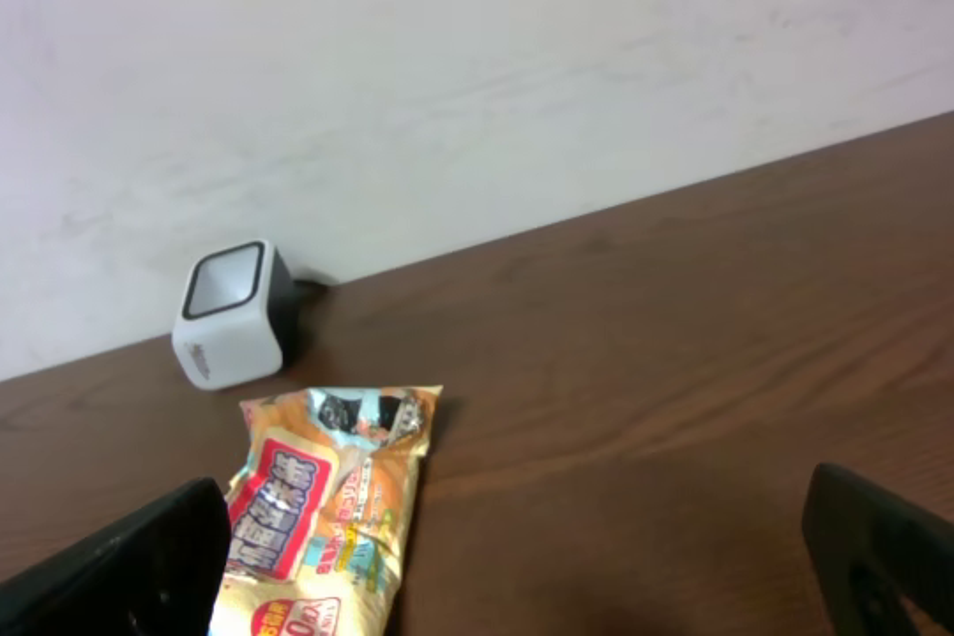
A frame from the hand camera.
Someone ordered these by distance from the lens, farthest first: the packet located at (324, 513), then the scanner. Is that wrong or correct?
Wrong.
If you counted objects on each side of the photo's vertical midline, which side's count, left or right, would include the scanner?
Left.
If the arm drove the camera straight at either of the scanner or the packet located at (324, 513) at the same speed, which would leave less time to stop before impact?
The packet.
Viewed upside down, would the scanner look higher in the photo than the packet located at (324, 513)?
No.
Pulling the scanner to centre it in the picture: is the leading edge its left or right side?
Right.
